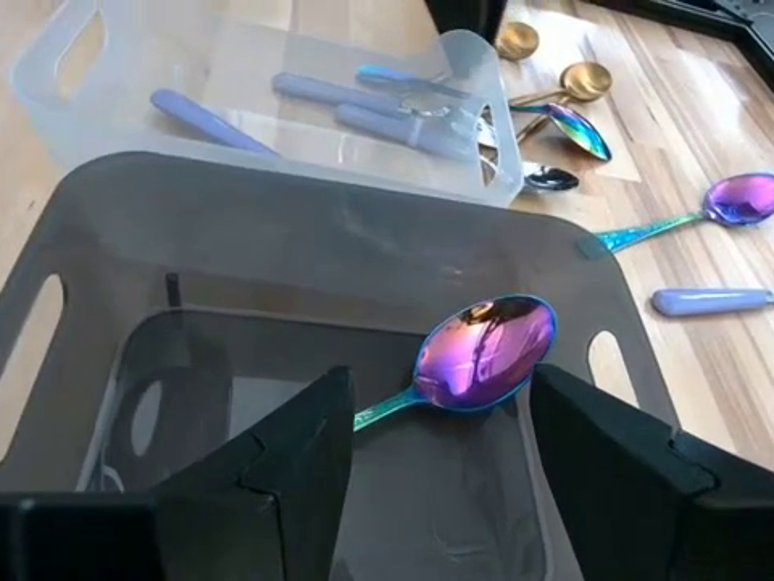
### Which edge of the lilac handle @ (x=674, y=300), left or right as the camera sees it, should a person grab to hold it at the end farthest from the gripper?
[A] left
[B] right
[B] right

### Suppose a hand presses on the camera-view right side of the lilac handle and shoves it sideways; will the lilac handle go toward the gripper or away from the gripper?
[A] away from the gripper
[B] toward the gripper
[B] toward the gripper

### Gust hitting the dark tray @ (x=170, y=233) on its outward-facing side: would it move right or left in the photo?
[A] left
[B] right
[B] right

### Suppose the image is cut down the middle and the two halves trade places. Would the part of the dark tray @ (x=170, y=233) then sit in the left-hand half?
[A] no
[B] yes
[A] no

